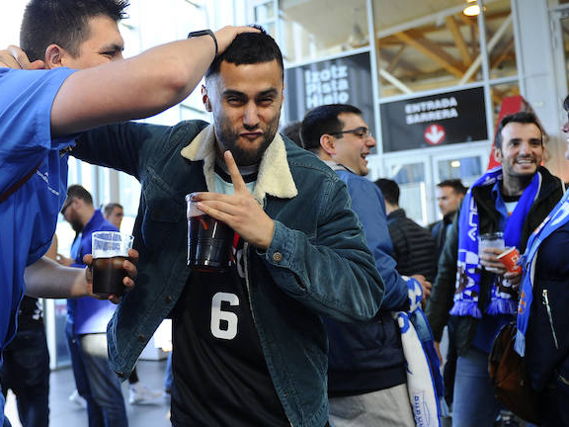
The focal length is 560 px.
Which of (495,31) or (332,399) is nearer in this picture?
(332,399)

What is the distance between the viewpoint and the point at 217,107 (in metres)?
1.42

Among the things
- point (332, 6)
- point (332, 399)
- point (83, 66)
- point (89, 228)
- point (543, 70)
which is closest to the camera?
point (83, 66)

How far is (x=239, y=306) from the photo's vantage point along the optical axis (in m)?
1.38

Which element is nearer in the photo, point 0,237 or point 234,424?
point 0,237

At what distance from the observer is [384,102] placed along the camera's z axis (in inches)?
408

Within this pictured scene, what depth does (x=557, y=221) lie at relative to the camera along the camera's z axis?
2007 mm

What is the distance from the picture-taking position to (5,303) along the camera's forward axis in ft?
3.51

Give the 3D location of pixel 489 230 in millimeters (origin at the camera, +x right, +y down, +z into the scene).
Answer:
(919, 82, 2637)

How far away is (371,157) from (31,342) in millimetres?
7919

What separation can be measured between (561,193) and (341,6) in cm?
948

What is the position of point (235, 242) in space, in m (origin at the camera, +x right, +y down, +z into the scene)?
(-0.12, 0.07, 1.36)

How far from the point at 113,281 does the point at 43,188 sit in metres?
0.27

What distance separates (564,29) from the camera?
30.3 feet

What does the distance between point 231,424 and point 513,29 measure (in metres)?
9.63

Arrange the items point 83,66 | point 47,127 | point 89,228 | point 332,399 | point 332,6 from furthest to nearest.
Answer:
point 332,6, point 89,228, point 332,399, point 83,66, point 47,127

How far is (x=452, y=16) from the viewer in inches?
406

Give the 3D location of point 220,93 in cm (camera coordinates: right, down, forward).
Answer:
(-16, -30, 140)

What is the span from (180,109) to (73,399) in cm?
585

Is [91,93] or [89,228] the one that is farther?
[89,228]

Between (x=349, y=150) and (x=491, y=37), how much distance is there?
8.39 metres

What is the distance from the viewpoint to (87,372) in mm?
3584

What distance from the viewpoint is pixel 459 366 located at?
2.54 meters
